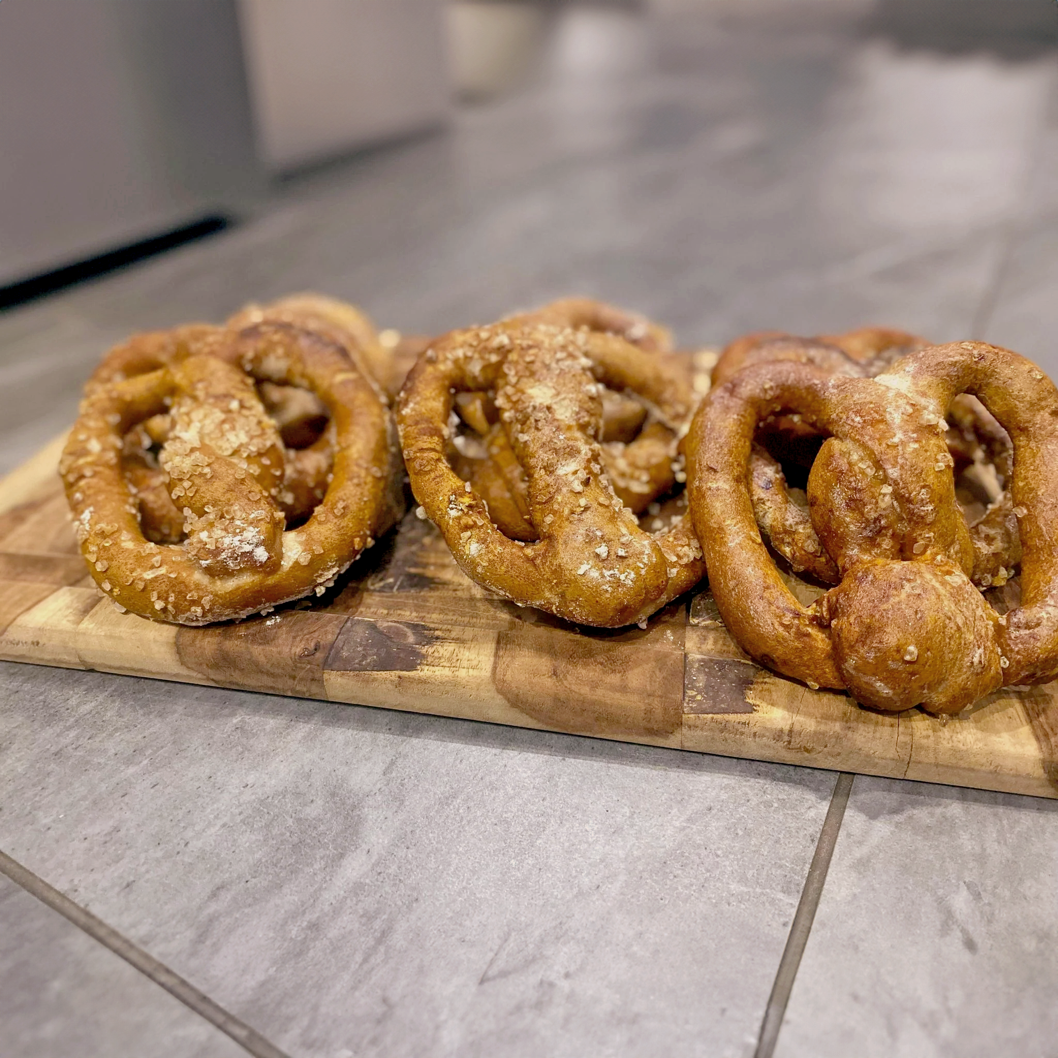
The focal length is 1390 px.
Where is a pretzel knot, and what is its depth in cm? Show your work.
Position in the image: (228, 469)
Opposite edges: (75, 513), (392, 424)
Size in pixels = √((392 − 75)² + (513 − 424)²) = 329 px
Actual size ≈ 12.0 cm
Depth = focal length × actual size / size in pixels = 1390 × 12.0 / 329 = 50.7 cm
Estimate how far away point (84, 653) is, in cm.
49.3
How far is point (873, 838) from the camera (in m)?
0.442
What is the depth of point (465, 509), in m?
0.482
